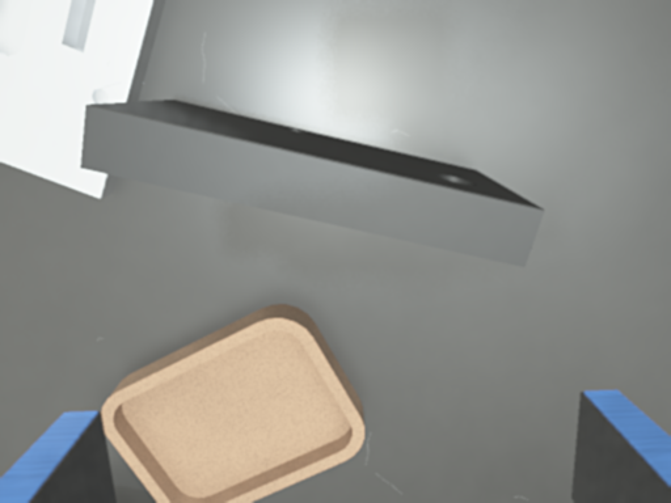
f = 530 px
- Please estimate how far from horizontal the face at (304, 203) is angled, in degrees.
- 0 degrees.
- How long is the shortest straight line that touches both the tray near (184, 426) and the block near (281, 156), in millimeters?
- 80 millimeters.
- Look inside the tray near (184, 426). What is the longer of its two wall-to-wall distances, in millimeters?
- 130 millimeters.
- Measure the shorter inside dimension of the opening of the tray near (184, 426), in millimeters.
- 92 millimeters.
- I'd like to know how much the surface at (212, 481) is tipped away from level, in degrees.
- 0 degrees.
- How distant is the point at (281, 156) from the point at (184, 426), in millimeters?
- 221 millimeters.
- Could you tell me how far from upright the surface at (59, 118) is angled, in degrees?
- 90 degrees.
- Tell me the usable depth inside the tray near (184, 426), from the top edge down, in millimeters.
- 14 millimeters.
